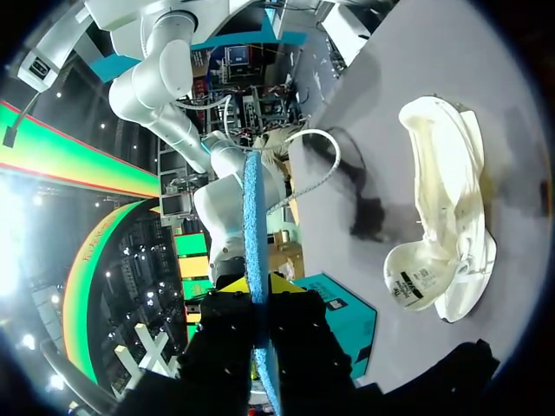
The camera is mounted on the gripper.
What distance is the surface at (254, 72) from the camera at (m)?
3.91 m

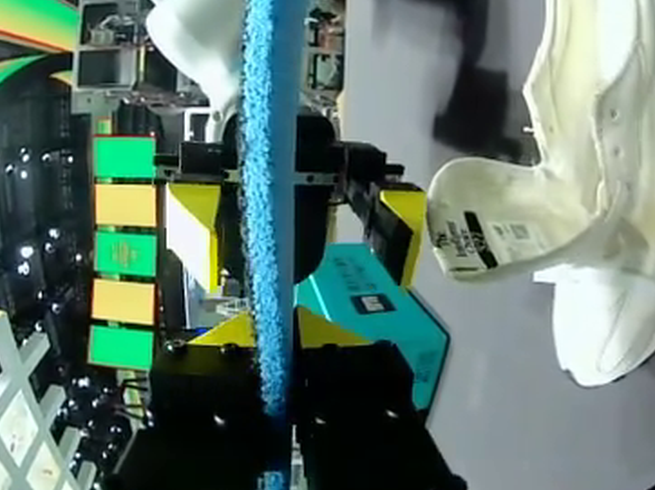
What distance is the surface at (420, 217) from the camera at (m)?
0.16 m

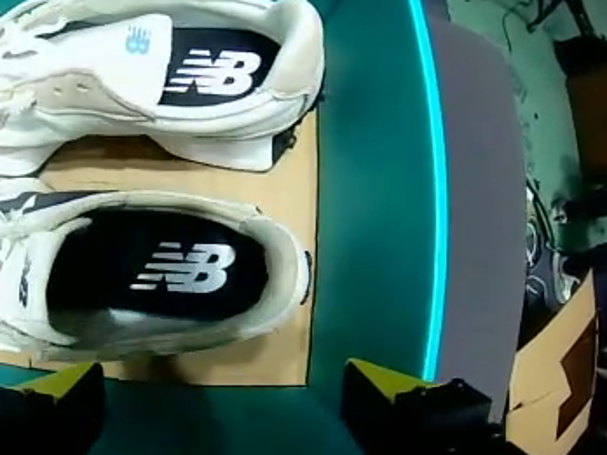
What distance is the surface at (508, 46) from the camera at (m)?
1.61 m

